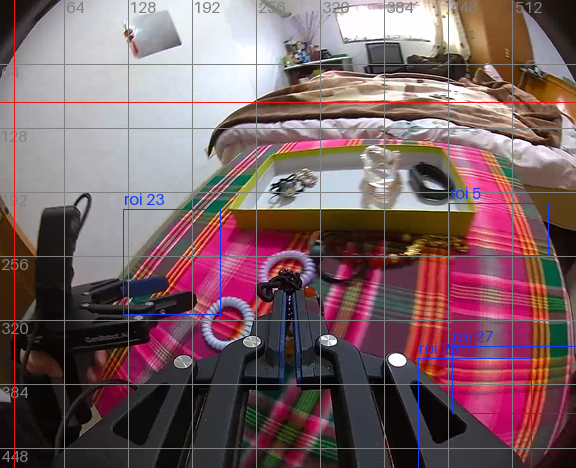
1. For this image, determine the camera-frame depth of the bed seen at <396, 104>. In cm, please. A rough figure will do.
65
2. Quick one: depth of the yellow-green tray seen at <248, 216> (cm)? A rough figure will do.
26
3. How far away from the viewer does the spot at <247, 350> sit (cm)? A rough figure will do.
7
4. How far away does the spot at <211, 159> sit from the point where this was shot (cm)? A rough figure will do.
157
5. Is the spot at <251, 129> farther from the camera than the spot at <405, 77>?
no
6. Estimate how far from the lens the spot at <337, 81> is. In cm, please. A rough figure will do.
101
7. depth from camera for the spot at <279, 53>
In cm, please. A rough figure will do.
193
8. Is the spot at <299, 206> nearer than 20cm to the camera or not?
no
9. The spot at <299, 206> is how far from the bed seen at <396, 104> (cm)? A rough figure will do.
73
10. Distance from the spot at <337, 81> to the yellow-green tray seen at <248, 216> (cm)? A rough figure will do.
122
